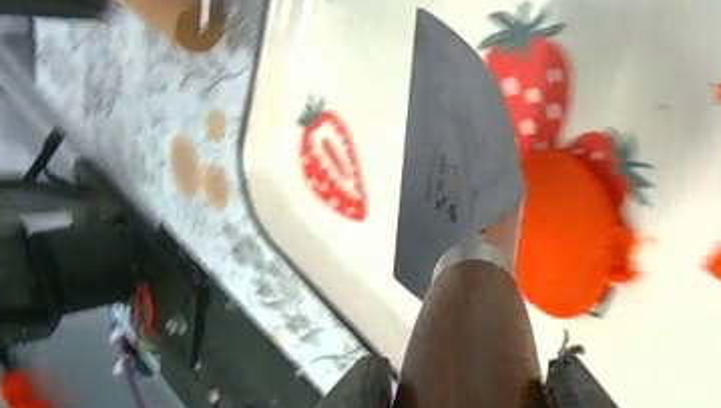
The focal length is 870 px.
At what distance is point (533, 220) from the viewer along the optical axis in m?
0.335

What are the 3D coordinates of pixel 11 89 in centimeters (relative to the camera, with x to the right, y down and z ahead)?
(-30.9, -10.1, 83.3)

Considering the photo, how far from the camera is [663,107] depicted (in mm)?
284

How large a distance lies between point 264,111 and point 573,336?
22.8cm

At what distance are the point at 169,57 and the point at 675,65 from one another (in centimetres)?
37.2

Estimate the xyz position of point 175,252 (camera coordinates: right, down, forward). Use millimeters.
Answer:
(-122, 34, 609)

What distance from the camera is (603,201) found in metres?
0.305

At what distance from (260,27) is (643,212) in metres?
0.239

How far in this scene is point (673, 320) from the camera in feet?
0.957

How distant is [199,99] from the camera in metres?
0.550

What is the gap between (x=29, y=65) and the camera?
78.7 centimetres

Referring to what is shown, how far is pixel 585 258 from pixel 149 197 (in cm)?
39.1

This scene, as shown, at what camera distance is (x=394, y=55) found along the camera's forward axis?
39.3 cm

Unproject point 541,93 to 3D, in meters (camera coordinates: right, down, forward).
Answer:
(0.069, -0.042, 0.327)

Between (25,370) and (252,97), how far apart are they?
60.8 cm

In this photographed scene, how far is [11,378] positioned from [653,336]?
83.1 centimetres

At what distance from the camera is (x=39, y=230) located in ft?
2.016

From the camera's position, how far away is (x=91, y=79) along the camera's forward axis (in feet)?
2.242
